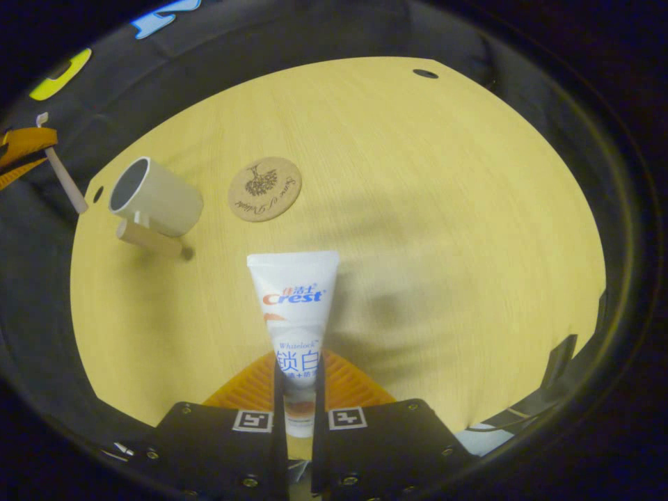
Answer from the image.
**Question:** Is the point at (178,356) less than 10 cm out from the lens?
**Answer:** no

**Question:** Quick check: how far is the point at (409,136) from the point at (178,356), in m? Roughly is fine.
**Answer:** They're about 0.45 m apart.

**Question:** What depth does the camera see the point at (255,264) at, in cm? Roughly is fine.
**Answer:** About 9 cm from the camera.

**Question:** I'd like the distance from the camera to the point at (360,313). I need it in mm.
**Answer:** Close to 214 mm.

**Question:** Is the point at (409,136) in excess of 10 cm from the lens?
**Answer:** yes

